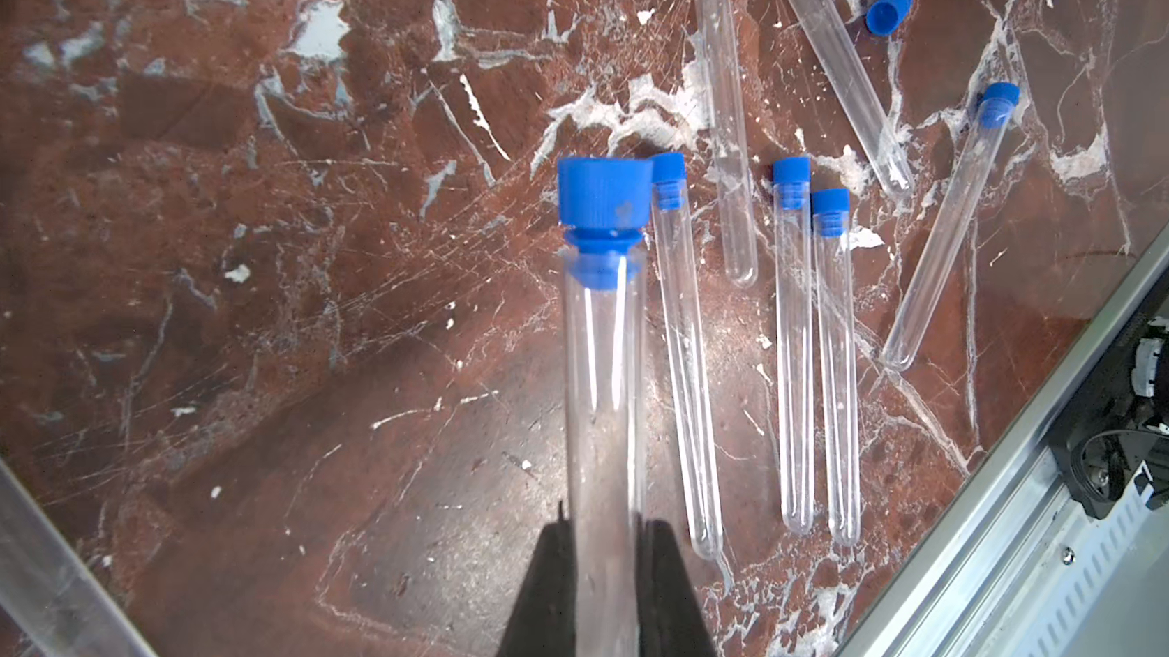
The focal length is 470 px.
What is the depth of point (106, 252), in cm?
13.7
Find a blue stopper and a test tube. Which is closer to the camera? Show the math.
Blue stopper: pixel (894, 3), depth ≈ 22.2 cm
Test tube: pixel (973, 166), depth ≈ 26.0 cm
Compare the depths: 22.2 < 26.0
Closer to the camera: blue stopper
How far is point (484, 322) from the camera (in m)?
0.174
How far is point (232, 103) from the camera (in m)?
0.146
